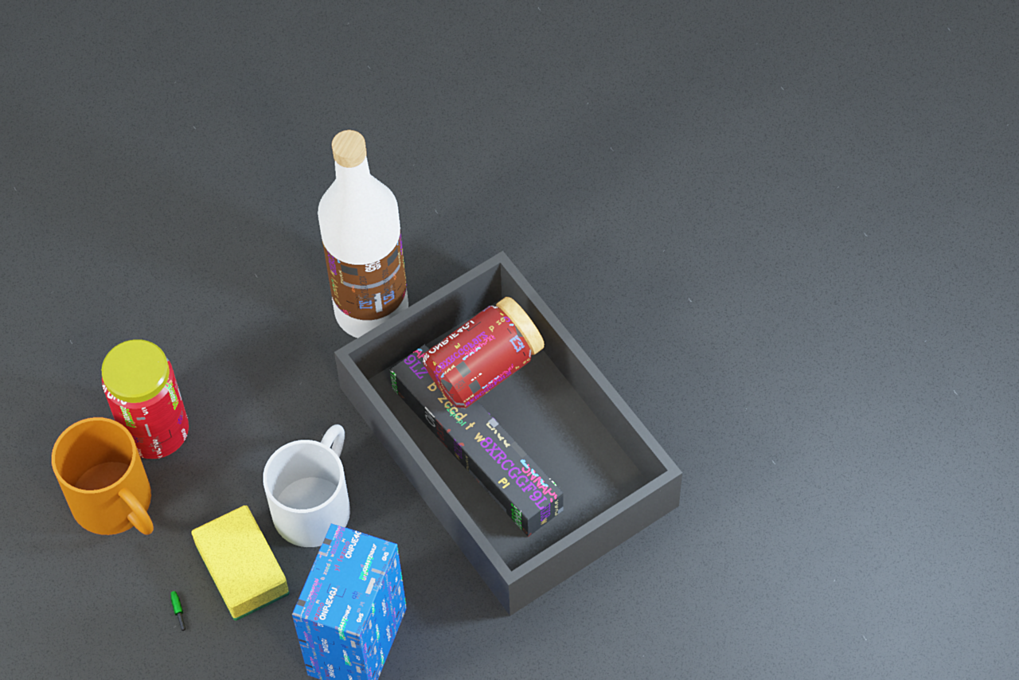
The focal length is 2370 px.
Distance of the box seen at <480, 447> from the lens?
about 7.5 ft
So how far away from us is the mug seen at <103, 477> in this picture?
about 7.6 ft
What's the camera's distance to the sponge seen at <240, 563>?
about 7.4 ft
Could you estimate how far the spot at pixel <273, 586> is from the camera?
about 7.3 ft
